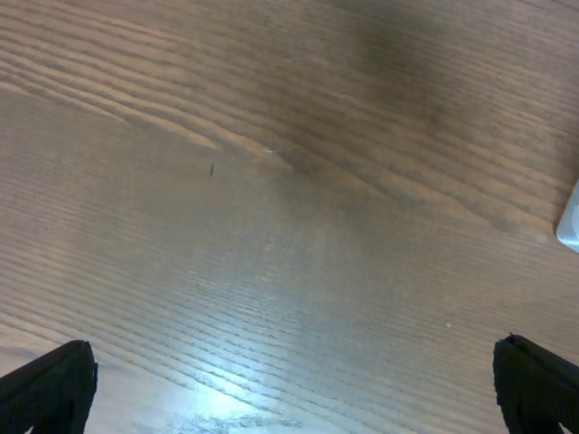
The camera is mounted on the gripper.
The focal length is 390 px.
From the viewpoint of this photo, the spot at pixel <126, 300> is 30.3 cm away.
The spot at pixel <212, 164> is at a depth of 31.0 cm.
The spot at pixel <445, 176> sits 30.5 cm from the camera.
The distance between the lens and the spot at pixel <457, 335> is 29.5 cm.
